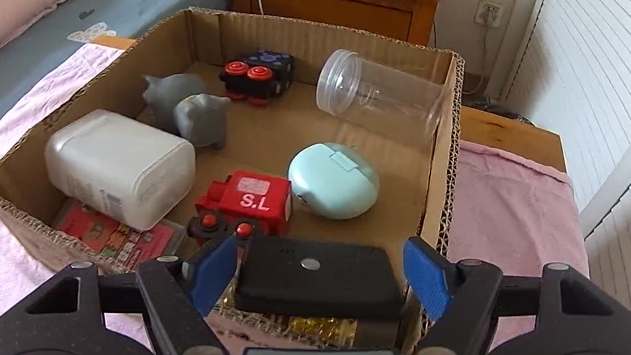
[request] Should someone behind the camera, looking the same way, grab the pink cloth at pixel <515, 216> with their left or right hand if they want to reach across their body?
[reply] Left.
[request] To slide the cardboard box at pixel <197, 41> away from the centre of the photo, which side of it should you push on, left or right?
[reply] Right.
